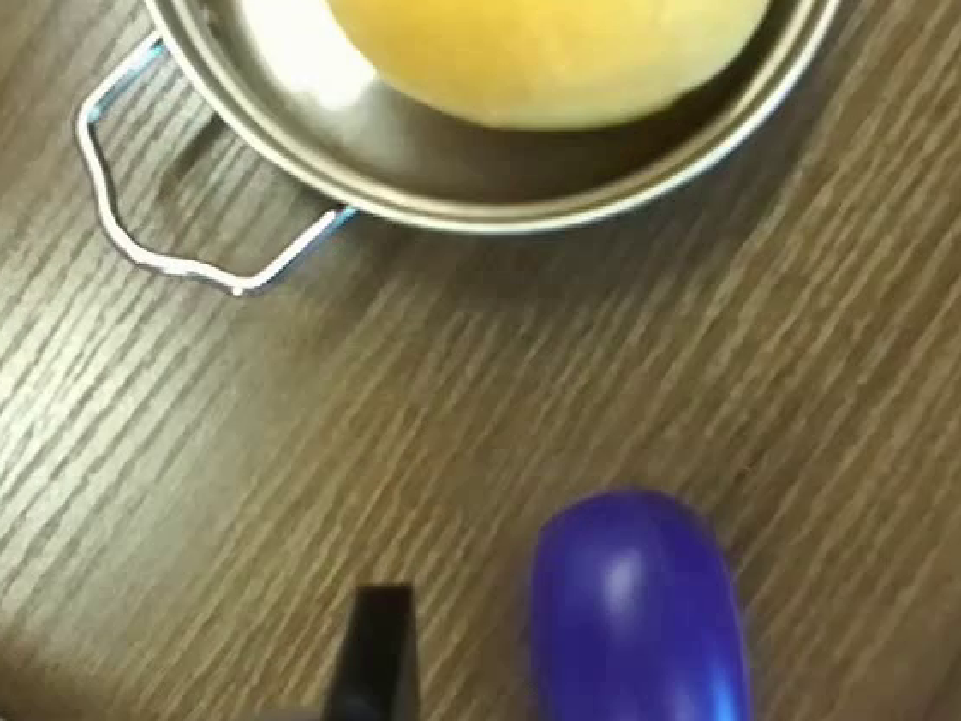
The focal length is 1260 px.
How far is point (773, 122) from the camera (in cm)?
20.3
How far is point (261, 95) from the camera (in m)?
0.18
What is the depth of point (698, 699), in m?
0.19
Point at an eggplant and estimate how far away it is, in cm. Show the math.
Location: (641, 696)
Endpoints: (536, 715), (750, 691)
Size in pixels = sqrt((750 - 536)^2 + (715 - 691)^2) = 215 px
Physical size: about 3.4 cm
Depth = focal length * physical size / size in pixels = 1260 * 3.4 / 215 = 19.9 cm
